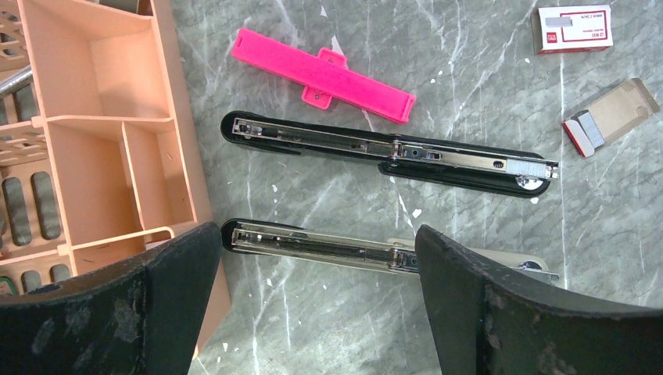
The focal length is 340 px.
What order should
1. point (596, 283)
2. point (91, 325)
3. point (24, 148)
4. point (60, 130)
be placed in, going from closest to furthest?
point (91, 325) < point (60, 130) < point (24, 148) < point (596, 283)

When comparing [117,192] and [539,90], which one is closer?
[117,192]

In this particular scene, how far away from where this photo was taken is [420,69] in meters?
0.308

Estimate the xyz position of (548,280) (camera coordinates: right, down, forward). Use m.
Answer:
(0.199, 0.083, 0.305)

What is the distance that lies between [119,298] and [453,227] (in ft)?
0.919

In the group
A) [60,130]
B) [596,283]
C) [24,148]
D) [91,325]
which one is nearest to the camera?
[91,325]

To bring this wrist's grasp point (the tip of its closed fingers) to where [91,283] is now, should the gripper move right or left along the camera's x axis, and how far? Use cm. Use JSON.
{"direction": "left", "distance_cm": 5.0}

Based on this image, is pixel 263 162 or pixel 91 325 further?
pixel 263 162

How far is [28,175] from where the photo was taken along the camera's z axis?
0.925 feet

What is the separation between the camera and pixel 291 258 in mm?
298

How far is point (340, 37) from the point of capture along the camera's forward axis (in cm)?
30.4

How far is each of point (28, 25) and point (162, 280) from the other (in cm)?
21.7

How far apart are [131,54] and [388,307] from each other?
0.993 ft

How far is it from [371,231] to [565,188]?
187 mm

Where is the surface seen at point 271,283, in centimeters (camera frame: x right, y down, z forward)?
(-5.2, 8.3, 29.7)

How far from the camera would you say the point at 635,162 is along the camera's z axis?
31.7 centimetres

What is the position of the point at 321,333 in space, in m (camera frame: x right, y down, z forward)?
(-0.008, 0.128, 0.298)

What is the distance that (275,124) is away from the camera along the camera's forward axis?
274mm

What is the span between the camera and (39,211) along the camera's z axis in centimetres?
28.5

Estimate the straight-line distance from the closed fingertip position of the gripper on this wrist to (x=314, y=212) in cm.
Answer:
15.1

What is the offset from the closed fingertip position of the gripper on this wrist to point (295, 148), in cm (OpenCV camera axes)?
(-2.3, -5.2, 13.3)

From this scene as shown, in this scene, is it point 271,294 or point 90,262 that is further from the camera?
point 271,294

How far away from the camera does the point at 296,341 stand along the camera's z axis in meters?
0.297

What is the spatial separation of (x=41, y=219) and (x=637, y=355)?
375 millimetres

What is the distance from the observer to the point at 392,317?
30.2cm

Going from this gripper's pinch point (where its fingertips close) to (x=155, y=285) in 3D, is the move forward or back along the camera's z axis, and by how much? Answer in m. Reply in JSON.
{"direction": "back", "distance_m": 0.057}

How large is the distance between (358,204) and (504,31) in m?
0.212
